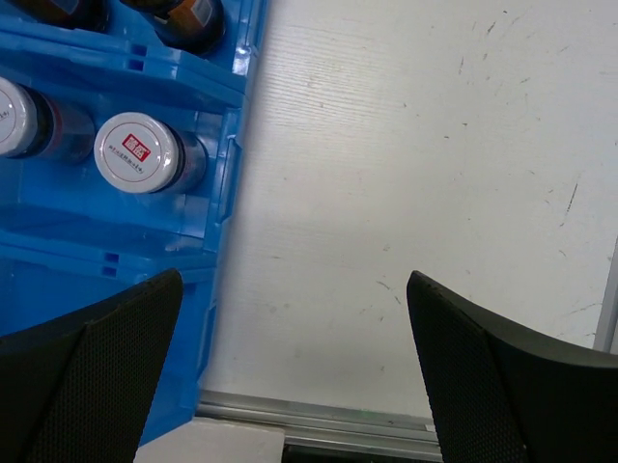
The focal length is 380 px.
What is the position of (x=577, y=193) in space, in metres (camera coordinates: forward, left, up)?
(0.379, -0.272, 0.045)

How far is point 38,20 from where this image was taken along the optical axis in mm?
316

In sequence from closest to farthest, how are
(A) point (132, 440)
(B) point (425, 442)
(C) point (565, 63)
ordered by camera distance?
(A) point (132, 440) < (C) point (565, 63) < (B) point (425, 442)

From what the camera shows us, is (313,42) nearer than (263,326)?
Yes

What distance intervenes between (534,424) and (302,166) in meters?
0.334

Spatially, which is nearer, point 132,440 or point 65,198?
point 132,440

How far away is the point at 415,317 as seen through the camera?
0.137m

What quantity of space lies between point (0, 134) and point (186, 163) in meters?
0.136

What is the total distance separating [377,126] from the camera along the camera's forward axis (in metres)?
0.374

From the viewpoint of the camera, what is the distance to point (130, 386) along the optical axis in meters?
0.109

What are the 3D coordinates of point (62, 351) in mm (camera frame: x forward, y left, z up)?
(79, 52, -24)

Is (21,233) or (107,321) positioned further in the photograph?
(21,233)

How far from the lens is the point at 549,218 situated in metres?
0.382

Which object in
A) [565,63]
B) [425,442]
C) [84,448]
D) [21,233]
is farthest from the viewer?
[425,442]

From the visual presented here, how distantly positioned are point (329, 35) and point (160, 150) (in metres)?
0.203

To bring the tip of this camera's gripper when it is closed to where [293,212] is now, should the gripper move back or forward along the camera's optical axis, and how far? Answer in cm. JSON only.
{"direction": "forward", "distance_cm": 23.6}

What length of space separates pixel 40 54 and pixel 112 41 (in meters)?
0.055

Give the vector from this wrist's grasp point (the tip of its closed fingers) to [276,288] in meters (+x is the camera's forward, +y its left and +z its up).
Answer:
(0.247, 0.028, -0.037)

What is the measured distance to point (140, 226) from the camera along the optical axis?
386mm

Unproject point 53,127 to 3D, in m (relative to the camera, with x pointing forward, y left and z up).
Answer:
(0.313, 0.214, 0.092)

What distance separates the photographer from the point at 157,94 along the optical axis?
1.061 ft

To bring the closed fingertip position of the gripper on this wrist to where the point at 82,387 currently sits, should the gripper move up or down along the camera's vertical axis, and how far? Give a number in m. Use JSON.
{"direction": "down", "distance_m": 0.018}

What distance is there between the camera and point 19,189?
38.2 centimetres

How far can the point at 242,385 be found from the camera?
0.410 metres

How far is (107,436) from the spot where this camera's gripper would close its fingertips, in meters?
0.078

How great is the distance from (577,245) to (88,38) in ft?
1.550

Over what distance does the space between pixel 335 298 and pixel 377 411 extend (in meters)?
0.136
